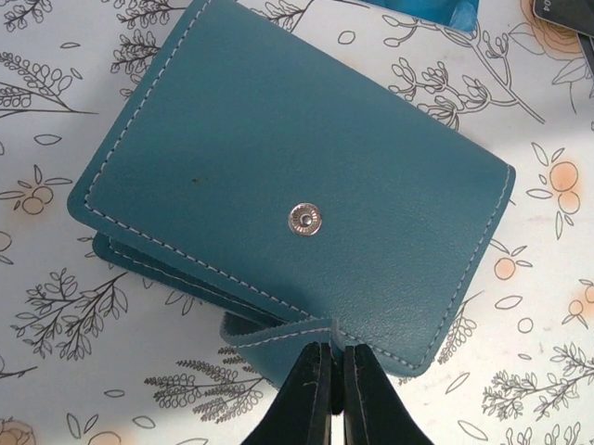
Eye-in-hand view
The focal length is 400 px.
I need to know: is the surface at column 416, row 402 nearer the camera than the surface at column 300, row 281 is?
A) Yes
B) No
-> B
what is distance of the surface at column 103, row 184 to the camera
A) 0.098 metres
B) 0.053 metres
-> A
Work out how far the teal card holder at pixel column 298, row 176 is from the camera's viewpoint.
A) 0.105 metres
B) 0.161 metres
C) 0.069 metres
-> A
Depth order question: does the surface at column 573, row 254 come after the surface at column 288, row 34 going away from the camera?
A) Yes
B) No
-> A
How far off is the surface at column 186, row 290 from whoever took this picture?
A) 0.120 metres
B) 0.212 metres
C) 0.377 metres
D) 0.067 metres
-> A
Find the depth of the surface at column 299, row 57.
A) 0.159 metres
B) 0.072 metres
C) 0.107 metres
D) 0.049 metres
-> C
